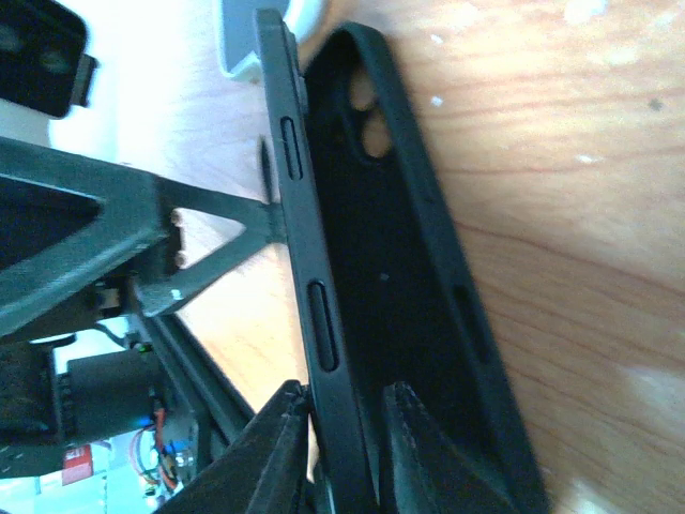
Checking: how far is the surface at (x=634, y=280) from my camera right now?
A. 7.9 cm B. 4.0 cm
A
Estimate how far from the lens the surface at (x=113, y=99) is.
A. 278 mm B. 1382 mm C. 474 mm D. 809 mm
C
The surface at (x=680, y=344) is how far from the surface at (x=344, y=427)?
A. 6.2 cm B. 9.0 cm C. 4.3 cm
A
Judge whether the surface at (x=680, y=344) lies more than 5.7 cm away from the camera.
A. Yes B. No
A
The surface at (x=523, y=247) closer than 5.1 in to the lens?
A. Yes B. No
A
